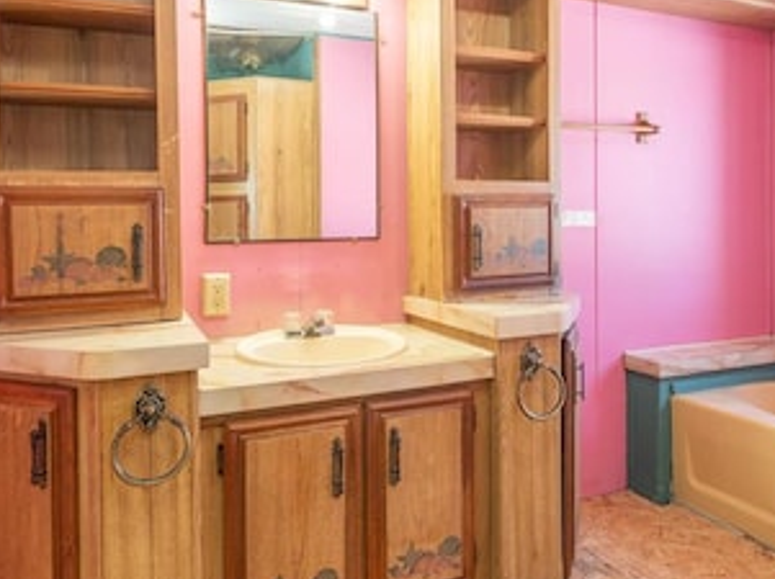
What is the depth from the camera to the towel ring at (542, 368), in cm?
191.2
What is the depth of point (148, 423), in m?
1.459
